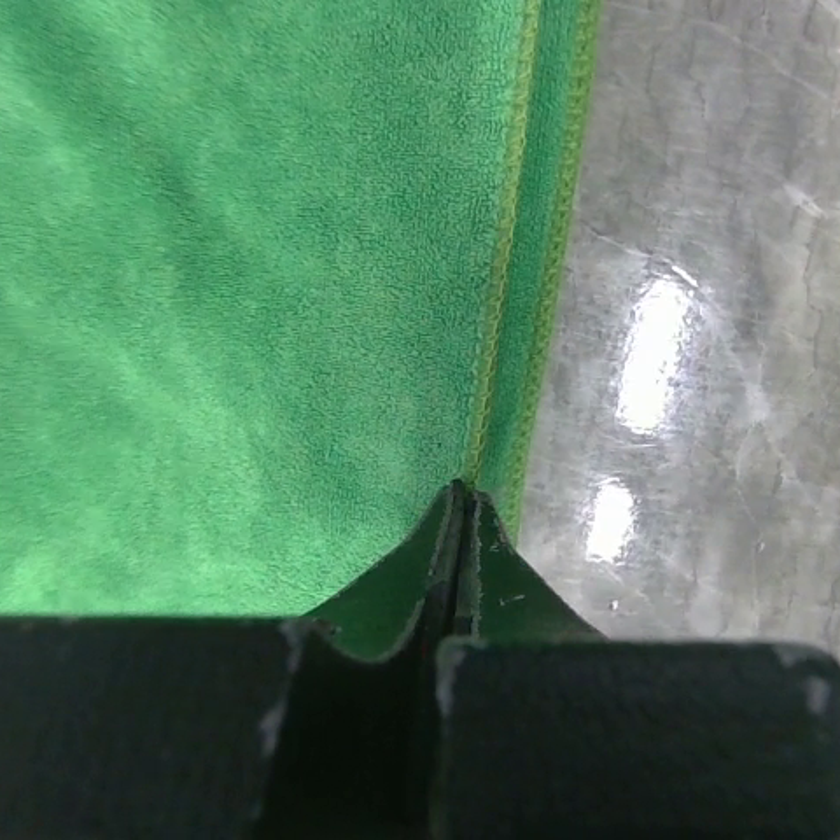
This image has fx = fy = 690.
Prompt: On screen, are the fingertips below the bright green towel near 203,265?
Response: Yes.

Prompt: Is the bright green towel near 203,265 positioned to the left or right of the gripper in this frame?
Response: Left, I think.

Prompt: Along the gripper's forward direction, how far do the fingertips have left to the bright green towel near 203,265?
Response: Something like 5.2 cm.

